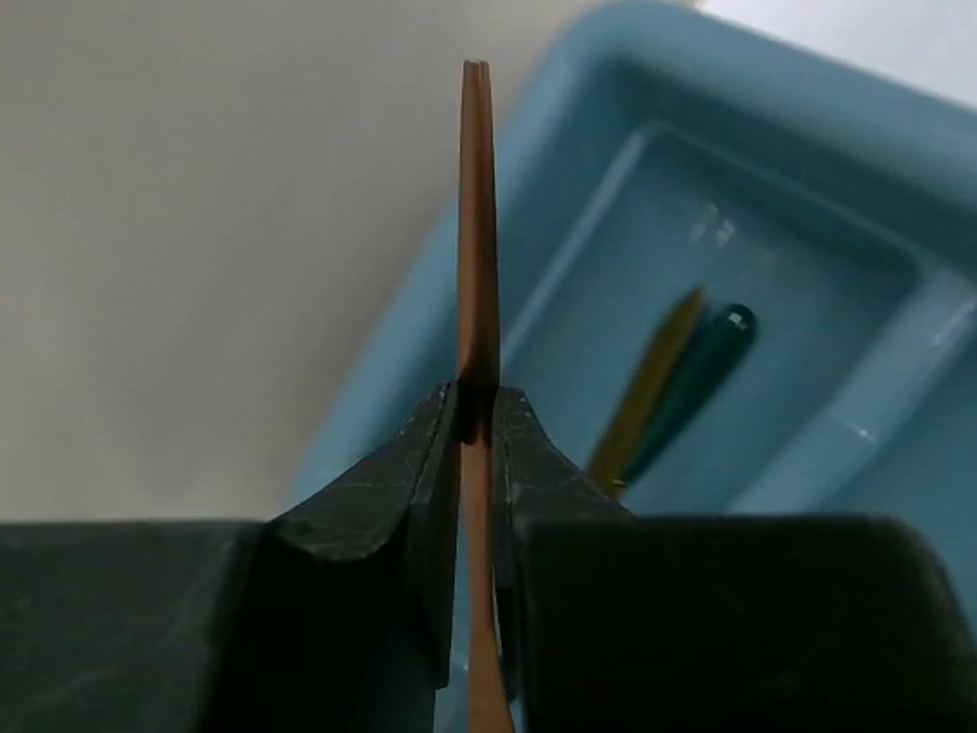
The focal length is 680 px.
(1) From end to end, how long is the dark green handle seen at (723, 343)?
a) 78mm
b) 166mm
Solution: a) 78mm
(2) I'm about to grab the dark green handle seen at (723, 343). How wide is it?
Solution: 15mm.
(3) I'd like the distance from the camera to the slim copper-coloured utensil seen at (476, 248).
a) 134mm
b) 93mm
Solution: a) 134mm
